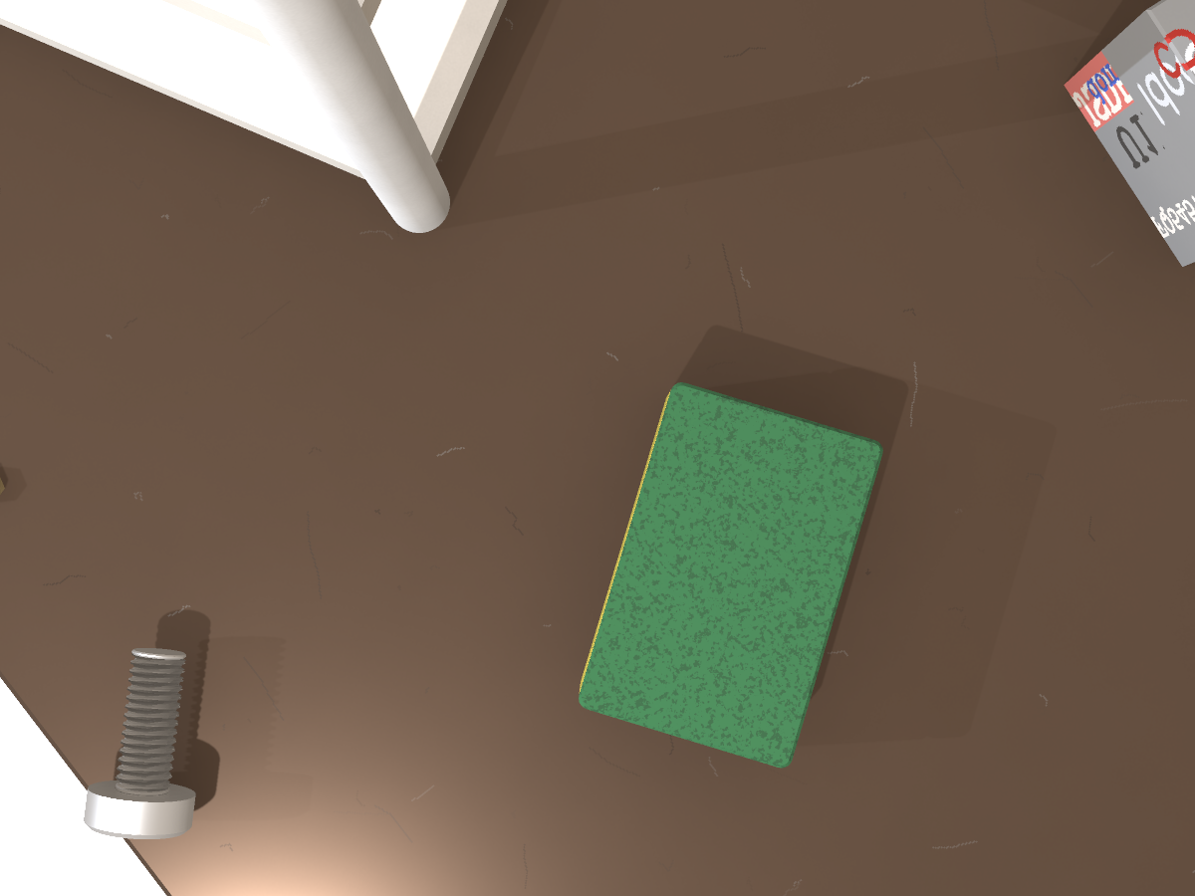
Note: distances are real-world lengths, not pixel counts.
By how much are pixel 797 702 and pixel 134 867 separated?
781mm

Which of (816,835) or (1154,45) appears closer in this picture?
(1154,45)

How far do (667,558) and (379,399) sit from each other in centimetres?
10.4

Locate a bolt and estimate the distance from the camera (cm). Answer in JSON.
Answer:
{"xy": [145, 758], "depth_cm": 44.5}

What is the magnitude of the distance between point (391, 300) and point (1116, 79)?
220 mm

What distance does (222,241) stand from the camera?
0.47 metres

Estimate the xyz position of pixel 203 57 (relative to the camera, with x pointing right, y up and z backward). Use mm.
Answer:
(-117, 116, -461)

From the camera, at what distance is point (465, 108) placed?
47.3 centimetres

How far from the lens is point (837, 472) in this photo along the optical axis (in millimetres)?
432

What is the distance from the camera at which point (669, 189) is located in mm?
472

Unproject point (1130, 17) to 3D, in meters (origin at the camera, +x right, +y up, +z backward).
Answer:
(0.163, 0.132, -0.474)

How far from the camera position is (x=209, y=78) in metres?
0.46

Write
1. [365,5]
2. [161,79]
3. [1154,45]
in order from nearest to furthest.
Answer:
[365,5] < [1154,45] < [161,79]

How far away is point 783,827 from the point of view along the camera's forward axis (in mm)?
464

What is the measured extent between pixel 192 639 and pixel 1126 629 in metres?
0.28

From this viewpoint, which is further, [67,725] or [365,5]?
[67,725]

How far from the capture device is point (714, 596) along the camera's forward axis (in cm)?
43.0

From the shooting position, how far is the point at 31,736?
1.08 meters
